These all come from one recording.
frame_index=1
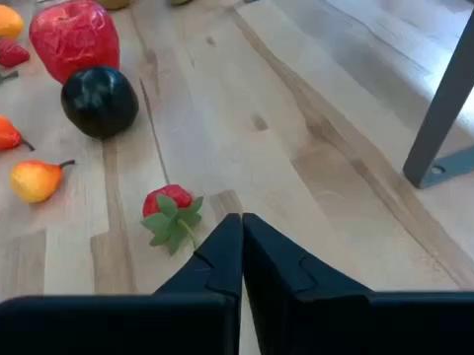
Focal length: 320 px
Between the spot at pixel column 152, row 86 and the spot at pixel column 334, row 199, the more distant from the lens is the spot at pixel column 152, row 86.
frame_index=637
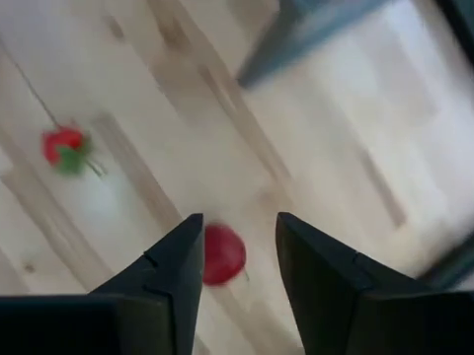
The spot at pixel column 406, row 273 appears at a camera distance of 31.3 centimetres.
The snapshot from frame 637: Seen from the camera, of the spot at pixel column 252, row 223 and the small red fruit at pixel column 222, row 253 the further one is the spot at pixel column 252, row 223.
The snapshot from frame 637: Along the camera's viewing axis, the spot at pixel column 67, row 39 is 24.9 centimetres out.
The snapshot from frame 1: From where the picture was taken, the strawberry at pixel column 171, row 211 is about 17.9 centimetres away.
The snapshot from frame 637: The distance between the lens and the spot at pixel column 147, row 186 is 26.2 centimetres.
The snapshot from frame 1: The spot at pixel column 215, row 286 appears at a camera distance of 6.0 centimetres.
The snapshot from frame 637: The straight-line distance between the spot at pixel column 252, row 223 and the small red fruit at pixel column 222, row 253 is 5.8 centimetres.
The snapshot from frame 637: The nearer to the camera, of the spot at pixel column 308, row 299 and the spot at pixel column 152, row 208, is the spot at pixel column 308, row 299.
